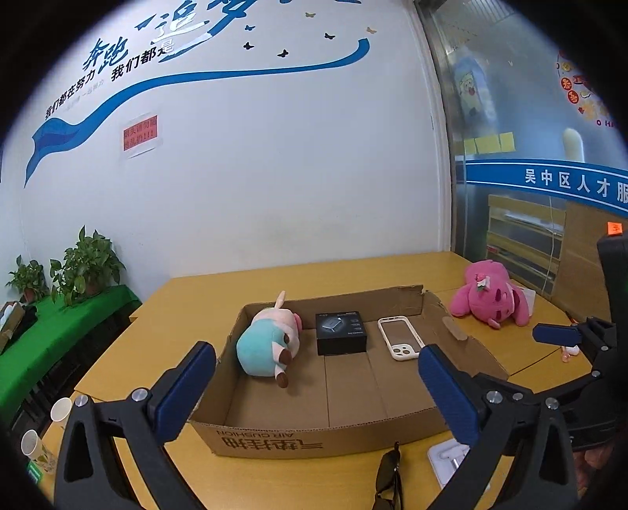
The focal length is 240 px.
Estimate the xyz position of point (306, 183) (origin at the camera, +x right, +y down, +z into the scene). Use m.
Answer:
(-0.038, -0.355, 0.930)

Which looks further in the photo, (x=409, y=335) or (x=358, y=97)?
(x=358, y=97)

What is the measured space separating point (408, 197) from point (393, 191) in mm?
75

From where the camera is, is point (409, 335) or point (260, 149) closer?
point (409, 335)

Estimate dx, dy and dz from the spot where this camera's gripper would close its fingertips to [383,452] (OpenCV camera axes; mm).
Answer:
(92, 214, 123)

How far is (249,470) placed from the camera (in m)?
0.237

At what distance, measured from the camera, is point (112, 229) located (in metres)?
0.916

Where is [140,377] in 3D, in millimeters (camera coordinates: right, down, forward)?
(-396, 238, 398)

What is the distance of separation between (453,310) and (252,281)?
2.300 ft

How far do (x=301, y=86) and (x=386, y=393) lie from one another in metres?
1.070

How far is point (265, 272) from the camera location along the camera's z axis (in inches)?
38.89

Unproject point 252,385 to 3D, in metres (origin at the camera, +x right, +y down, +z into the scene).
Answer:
(-0.114, 0.207, 0.393)

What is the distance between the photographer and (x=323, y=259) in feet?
3.429

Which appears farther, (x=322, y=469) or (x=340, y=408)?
(x=340, y=408)

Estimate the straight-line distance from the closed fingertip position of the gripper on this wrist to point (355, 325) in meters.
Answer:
0.373

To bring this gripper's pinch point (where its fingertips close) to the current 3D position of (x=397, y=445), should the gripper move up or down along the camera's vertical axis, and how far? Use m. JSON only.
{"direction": "down", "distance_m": 0.184}

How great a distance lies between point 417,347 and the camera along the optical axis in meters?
0.448

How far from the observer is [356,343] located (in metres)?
0.458

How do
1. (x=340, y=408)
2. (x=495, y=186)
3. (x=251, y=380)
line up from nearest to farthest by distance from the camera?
(x=340, y=408)
(x=251, y=380)
(x=495, y=186)

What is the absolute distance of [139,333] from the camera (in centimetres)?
56.5

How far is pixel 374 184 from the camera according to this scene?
94.2cm

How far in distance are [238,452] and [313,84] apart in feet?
3.785

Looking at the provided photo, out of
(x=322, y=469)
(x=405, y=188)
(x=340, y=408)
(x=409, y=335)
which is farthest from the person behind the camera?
(x=405, y=188)

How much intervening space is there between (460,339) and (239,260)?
907 mm

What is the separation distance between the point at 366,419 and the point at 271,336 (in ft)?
0.674

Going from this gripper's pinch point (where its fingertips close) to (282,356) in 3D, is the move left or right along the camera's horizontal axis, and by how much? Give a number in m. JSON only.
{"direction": "left", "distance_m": 0.054}

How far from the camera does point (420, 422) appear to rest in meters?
0.239
